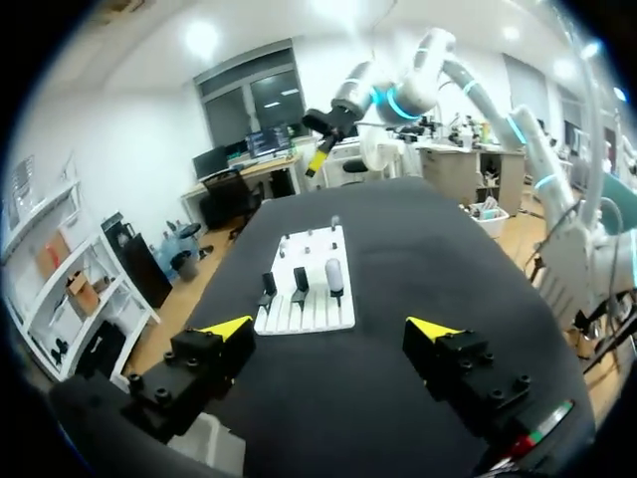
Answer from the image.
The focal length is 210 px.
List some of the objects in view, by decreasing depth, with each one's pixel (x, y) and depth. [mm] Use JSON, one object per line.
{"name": "wooden desk", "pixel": [190, 199], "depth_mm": 2521}
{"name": "computer monitor", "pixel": [215, 160], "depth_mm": 2468}
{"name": "computer monitor", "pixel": [268, 140], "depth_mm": 2395}
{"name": "black office chair", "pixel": [353, 166], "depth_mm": 2120}
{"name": "black office chair", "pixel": [227, 189], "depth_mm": 1883}
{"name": "wooden desk", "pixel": [451, 170], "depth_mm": 1392}
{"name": "white plastic bin", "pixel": [494, 227], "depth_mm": 1318}
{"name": "white tool rack", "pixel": [320, 312], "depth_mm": 307}

